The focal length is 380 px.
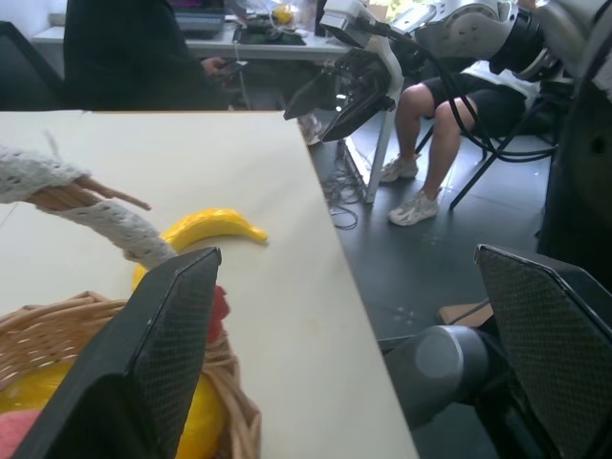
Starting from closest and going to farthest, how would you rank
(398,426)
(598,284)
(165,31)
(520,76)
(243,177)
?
(598,284)
(398,426)
(520,76)
(243,177)
(165,31)

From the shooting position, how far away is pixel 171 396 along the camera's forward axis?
0.067 metres

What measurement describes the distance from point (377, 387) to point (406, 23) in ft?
1.109

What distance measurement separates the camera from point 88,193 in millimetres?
115

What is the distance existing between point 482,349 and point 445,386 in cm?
6.0

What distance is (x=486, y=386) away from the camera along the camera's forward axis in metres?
0.408

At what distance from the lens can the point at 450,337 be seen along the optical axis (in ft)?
1.437

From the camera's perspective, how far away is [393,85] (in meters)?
0.369

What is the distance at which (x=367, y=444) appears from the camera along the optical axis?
26.1 cm

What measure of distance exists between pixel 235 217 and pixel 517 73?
33.0cm

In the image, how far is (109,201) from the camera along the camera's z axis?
0.403 feet

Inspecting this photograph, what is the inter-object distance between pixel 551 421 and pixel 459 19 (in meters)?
0.374

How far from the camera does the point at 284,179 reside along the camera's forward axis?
0.523 meters

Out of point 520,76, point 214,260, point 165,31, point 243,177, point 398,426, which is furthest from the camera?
point 165,31

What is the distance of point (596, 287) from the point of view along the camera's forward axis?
0.070 m

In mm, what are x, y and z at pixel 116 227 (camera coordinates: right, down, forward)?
(-63, -1, 124)

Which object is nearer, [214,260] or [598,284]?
[598,284]

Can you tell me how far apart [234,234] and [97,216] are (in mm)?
303

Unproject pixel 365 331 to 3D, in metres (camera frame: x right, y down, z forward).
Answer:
(0.053, 0.089, 0.335)

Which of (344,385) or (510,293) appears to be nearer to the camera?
(510,293)

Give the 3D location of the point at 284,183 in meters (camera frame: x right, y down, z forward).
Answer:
(-0.030, -0.065, 0.516)

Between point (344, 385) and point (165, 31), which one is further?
point (165, 31)

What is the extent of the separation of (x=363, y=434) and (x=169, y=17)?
3.231 ft
